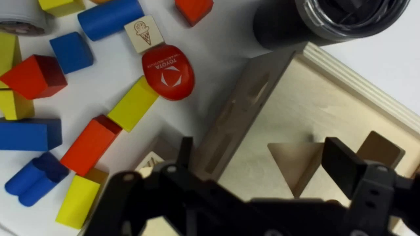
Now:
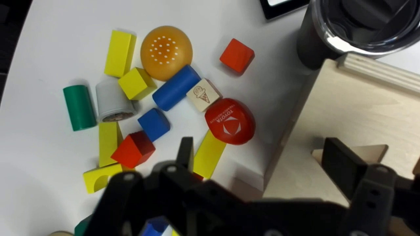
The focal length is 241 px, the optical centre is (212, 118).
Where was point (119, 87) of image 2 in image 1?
out of view
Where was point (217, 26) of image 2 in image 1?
out of view
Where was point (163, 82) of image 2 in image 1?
[95, 3]
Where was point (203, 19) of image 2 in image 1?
out of view
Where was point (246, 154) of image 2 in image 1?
[176, 113]
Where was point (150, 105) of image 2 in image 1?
[71, 27]
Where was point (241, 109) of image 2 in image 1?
[186, 62]
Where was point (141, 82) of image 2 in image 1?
out of view
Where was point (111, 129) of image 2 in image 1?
[5, 43]
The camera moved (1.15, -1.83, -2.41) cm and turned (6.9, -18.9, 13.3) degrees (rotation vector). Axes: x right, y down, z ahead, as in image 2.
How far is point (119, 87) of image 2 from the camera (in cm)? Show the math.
In image 1: out of view, so can't triangulate
Estimated depth ~ 30.3 cm
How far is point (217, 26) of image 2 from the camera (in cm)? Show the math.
In image 1: out of view, so can't triangulate
Estimated depth ~ 29.9 cm
